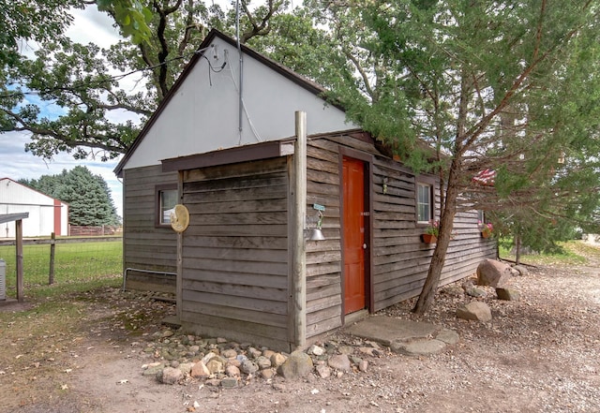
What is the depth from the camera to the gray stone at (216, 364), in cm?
359.0
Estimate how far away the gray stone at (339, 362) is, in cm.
370.3
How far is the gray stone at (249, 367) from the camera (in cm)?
360.2
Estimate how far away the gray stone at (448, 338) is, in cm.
444.5
